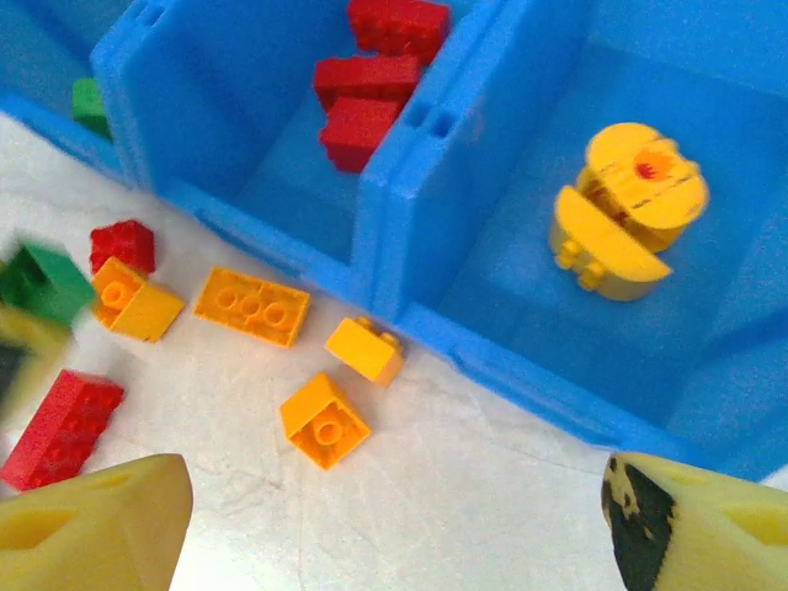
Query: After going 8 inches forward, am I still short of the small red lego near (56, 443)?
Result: no
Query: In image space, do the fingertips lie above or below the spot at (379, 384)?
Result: below
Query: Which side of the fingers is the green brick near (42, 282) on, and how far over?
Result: left: 5.4 inches
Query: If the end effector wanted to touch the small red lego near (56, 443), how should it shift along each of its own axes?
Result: left: 7.2 inches, down: 4.5 inches and forward: 5.1 inches
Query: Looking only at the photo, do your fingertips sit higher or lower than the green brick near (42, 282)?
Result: lower
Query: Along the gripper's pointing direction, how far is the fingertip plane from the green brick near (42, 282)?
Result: 4.0 inches
